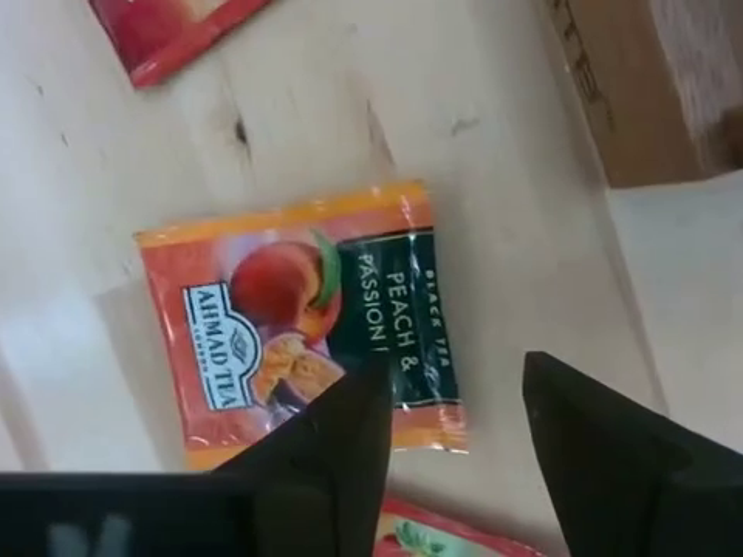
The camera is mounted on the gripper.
With x growing to the right, is centre_x minus the red sachet at x=163, y=31's x greater than zero? Answer: yes
If the gripper moved sideways into the red sachet at x=163, y=31, which side of the gripper, right or left, would trail behind the contact, as the camera sees it? Answer: right
